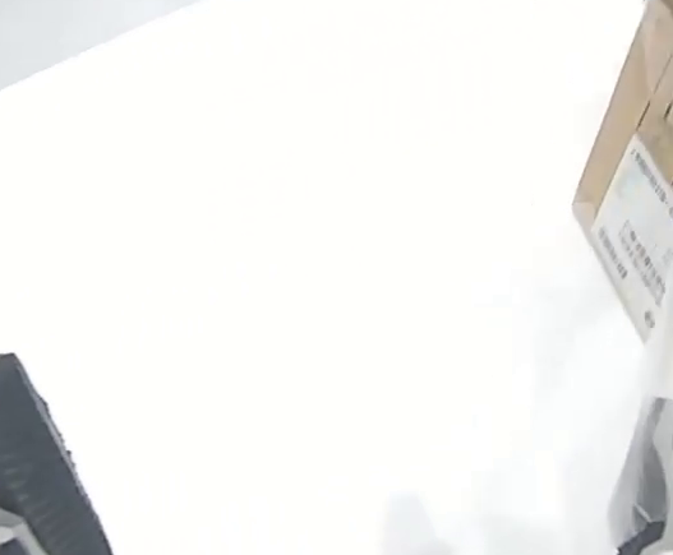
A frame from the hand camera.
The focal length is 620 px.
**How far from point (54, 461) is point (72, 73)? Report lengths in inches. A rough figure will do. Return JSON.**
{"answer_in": 18}

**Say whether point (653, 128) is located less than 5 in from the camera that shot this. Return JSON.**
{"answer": false}

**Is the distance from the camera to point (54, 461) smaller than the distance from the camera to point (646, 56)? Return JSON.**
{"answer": true}

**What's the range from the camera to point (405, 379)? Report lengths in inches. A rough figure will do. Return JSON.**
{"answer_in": 14}

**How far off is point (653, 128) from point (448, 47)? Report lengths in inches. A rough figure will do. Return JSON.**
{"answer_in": 8}

